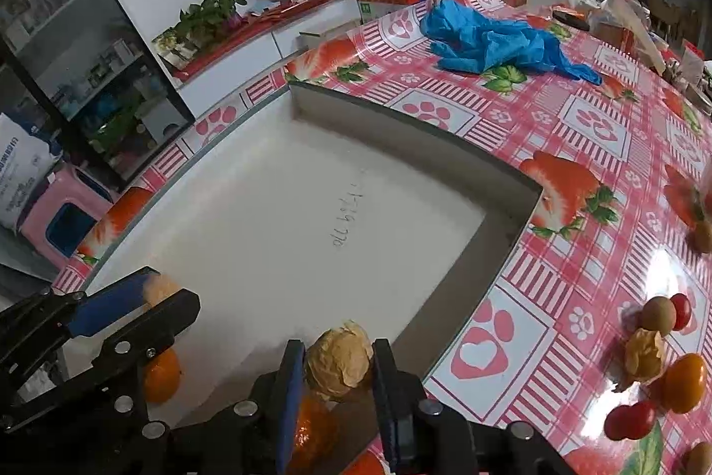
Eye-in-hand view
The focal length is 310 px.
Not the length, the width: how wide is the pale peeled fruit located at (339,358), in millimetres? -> 29 millimetres
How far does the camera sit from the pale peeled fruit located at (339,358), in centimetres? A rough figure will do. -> 10 centimetres
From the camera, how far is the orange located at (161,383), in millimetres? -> 139 millimetres
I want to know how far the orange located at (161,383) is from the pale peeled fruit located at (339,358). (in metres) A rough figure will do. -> 0.11 metres
